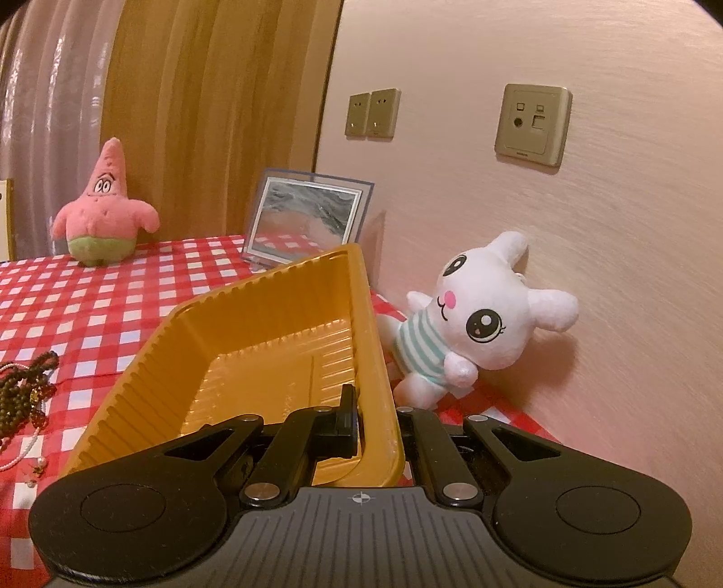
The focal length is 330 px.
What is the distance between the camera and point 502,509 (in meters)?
0.047

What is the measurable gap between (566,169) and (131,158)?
73.4 cm

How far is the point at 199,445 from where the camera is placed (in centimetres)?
7.2

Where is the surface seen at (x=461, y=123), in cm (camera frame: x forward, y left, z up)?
(35.2, -12.2, 22.8)

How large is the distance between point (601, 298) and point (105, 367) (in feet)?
1.603

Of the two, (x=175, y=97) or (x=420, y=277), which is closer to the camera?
(x=420, y=277)

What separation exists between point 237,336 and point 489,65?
16.00 inches

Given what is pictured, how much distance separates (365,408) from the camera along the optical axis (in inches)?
4.33

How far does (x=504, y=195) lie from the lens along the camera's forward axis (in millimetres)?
319

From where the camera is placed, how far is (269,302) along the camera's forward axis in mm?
294

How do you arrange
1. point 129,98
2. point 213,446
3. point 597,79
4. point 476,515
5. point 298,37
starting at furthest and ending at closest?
point 298,37 > point 129,98 > point 597,79 > point 213,446 > point 476,515

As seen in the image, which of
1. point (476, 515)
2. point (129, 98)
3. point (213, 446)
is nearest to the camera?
point (476, 515)

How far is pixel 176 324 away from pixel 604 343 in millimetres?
382

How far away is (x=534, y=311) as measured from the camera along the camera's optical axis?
24.0 centimetres

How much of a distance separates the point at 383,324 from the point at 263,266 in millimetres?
312

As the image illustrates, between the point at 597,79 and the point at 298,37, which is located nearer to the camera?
the point at 597,79

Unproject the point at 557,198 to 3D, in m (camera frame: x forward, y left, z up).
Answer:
(0.264, -0.184, 0.105)

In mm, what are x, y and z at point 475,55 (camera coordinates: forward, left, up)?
(306, -139, 311)

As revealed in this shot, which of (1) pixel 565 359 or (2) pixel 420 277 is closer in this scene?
(1) pixel 565 359

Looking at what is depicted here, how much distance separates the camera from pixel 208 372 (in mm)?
286

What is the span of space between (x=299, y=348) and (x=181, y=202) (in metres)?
0.545

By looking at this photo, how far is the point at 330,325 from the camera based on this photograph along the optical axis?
0.975 feet

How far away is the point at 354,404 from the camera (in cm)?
10.9
